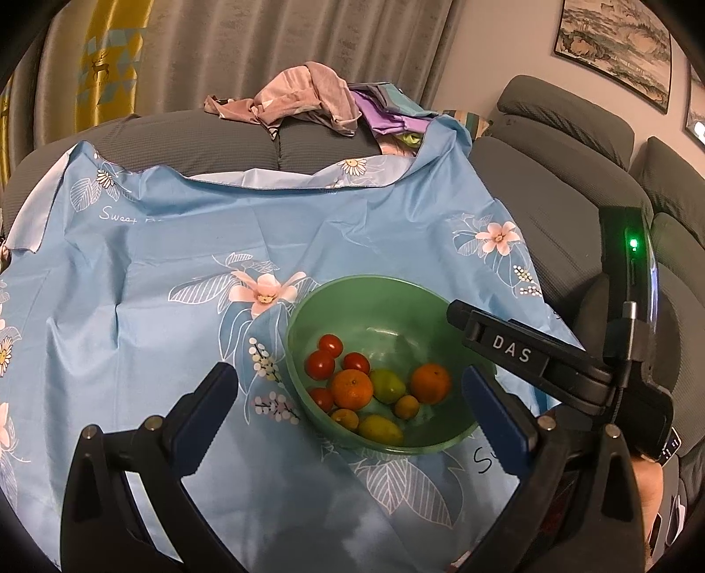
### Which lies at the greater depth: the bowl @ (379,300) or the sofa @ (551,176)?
the sofa

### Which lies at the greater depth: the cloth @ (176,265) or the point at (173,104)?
the point at (173,104)

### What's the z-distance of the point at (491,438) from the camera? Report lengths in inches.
approximately 3.0 inches

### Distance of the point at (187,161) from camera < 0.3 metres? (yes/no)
no

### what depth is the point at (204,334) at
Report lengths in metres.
approximately 0.279 metres

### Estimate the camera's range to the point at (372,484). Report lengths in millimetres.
approximately 198 millimetres

